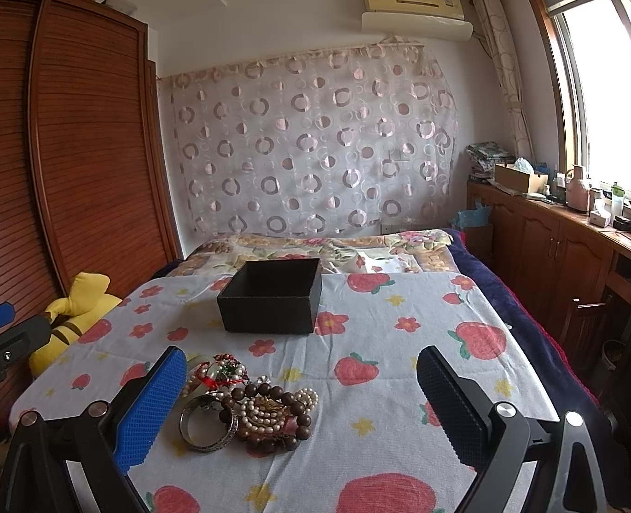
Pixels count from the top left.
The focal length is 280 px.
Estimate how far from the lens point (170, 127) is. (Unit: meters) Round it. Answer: 2.01 m.
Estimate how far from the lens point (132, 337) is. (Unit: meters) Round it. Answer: 0.37 m.
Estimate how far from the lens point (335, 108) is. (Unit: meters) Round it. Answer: 1.93 m.
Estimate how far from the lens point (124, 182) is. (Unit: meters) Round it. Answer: 1.03 m.
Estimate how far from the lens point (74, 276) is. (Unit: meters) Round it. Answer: 0.73 m.
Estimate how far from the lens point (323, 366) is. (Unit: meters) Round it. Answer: 0.31 m.
